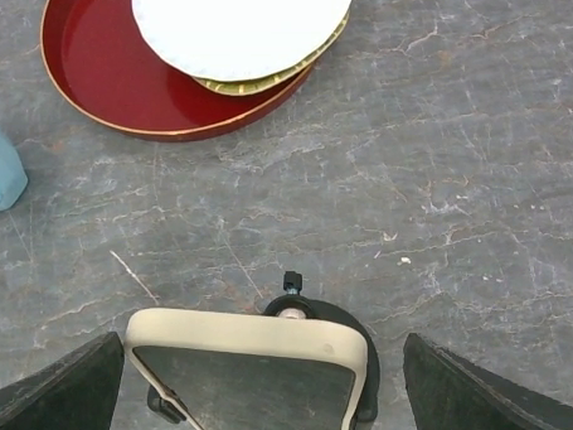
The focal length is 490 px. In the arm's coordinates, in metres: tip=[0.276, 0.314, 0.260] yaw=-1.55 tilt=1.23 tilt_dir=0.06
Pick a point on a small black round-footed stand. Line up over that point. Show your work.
Small black round-footed stand: at (289, 307)
Going straight down, the gripper lands at: (262, 346)
Gap right in the picture ≈ 0.003 m
Gap up in the picture ≈ 0.034 m
Picture right, in the arm's axes = (cos(yaw), sin(yaw)) = (cos(-1.55), sin(-1.55)) = (0.021, -1.000)
Picture up, in the arm's axes = (-sin(yaw), cos(yaw)) = (1.000, 0.021)
Move = gap right × picture right + gap up × picture up = 0.003 × (0.021, -1.000) + 0.034 × (1.000, 0.021) = (0.034, -0.002) m
Goal = tip + move = (0.276, 0.314) + (0.034, -0.002) = (0.310, 0.312) m
Distance to move = √(0.034² + (-0.002)²) = 0.034 m
Lined up before the move (within 0.02 m)? 0.034 ≥ 0.02, so no
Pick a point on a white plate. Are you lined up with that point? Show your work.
White plate: at (222, 27)
Going straight down, the gripper lands at: (262, 346)
Gap right in the picture ≈ -0.063 m
Gap up in the picture ≈ 0.352 m
Picture right, in the arm's axes = (cos(yaw), sin(yaw)) = (cos(-1.55), sin(-1.55)) = (0.021, -1.000)
Picture up, in the arm's axes = (-sin(yaw), cos(yaw)) = (1.000, 0.021)
Move = gap right × picture right + gap up × picture up = -0.063 × (0.021, -1.000) + 0.352 × (1.000, 0.021) = (0.351, 0.070) m
Goal = tip + move = (0.276, 0.314) + (0.351, 0.070) = (0.627, 0.384) m
Distance to move = √(0.351² + 0.070²) = 0.358 m
Lined up (within 0.02 m)? 0.358 ≥ 0.02, so no
